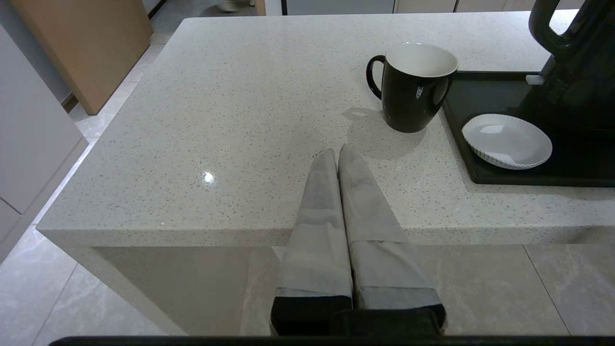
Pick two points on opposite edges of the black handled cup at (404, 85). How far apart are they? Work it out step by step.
Physical span ≈ 11.9 cm
Endpoints: (387, 125), (423, 43)
Span in the image = sqrt((423 - 387)^2 + (125 - 43)^2) = 90 px
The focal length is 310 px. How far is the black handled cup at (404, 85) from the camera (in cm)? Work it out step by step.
Depth = focal length * physical span / span in the image = 310 * 11.9 / 90 = 41.0 cm
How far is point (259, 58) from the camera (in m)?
0.613
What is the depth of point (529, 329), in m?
0.996
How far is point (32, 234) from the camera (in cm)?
136.3
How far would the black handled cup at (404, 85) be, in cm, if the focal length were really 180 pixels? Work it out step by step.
Depth = focal length * physical span / span in the image = 180 * 11.9 / 90 = 23.8 cm
